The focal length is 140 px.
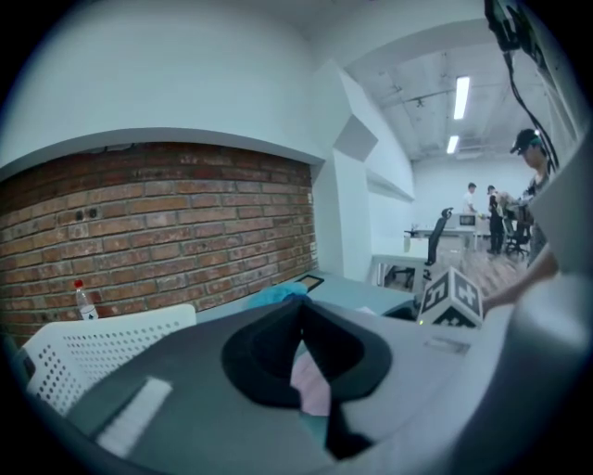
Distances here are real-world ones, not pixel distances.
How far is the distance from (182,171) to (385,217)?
2.30 metres

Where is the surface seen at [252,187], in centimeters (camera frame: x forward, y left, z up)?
(62.0, 21.1, 21.3)

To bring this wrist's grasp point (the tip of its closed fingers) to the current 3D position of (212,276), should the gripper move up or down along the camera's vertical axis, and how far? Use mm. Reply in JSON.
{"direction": "down", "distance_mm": 125}

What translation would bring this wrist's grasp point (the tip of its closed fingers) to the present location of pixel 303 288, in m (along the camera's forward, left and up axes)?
(0.461, -0.016, -0.183)

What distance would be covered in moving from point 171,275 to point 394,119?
3787 mm

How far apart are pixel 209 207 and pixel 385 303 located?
77.2 cm

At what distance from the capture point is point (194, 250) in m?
0.47

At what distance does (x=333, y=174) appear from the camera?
0.74 m

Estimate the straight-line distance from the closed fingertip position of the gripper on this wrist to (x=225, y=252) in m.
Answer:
0.54

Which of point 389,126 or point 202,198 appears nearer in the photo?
point 202,198

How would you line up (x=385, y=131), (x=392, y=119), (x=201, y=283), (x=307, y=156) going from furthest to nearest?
(x=392, y=119)
(x=385, y=131)
(x=307, y=156)
(x=201, y=283)

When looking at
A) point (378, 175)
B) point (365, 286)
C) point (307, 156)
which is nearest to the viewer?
point (365, 286)

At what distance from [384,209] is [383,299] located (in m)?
1.79

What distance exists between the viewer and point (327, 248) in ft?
2.77

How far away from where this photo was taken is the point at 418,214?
11.584 feet

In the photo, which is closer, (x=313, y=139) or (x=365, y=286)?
(x=365, y=286)

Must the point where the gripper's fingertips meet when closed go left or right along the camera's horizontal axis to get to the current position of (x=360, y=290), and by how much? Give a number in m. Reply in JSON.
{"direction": "right", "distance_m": 0.271}

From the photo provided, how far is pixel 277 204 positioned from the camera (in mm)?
710

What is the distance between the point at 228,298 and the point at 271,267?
0.815ft

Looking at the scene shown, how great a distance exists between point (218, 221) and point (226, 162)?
0.844 ft

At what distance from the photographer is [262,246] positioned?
26.01 inches

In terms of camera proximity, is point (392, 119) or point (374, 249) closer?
point (374, 249)

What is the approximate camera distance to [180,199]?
0.43 m

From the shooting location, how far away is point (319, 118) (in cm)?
70.3

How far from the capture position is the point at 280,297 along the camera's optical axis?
506mm

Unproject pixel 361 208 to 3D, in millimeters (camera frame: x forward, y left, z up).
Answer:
(904, -440, 173)

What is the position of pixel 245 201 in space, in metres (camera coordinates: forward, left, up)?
(0.599, 0.236, 0.143)
